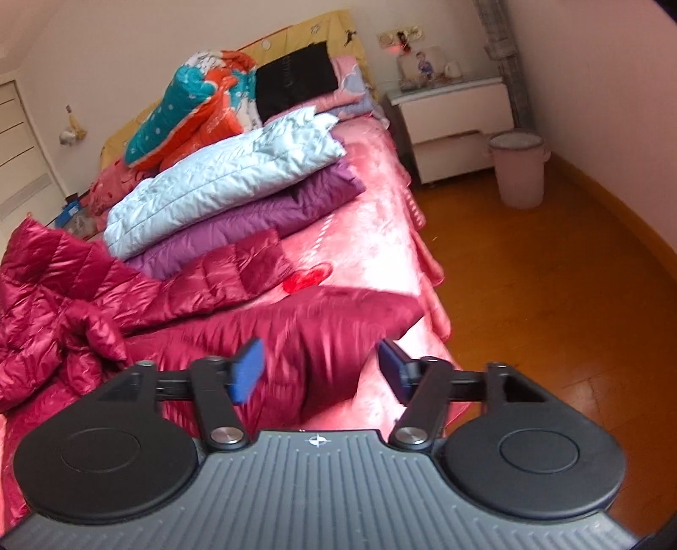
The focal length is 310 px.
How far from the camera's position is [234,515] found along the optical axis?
0.036 m

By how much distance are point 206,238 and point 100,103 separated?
205.2 centimetres

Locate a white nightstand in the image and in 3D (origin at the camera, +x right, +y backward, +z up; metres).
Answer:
(457, 114), at (0.499, -1.071, 0.667)

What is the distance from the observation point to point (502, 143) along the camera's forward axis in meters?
0.967

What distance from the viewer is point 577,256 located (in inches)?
30.52

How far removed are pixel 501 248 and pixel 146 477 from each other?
3.640 ft

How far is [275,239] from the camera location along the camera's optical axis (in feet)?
1.206

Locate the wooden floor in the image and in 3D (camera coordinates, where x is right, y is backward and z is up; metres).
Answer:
(550, 296), at (0.612, -0.730, -0.054)

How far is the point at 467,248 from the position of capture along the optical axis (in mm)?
1030

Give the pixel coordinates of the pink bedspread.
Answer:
(372, 236)

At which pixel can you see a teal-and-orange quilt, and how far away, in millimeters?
(190,110), 880 millimeters

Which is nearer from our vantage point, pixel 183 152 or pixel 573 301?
pixel 573 301

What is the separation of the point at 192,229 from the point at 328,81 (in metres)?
0.913

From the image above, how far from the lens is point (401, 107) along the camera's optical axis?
1.105 metres

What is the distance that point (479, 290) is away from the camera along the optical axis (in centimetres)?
86.8

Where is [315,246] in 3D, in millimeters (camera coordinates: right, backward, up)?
(-24, -357, 36)

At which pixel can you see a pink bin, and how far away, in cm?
[518, 169], 92.7 cm

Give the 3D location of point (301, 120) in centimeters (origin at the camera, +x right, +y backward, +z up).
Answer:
(-4.8, -40.5, 22.6)

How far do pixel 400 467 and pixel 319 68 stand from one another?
1274 mm

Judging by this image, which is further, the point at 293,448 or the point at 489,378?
the point at 489,378

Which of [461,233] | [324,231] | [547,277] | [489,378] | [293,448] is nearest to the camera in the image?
[293,448]

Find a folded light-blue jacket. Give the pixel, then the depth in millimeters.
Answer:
[228,169], 382 millimeters

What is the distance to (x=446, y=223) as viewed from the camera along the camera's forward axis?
3.917 ft
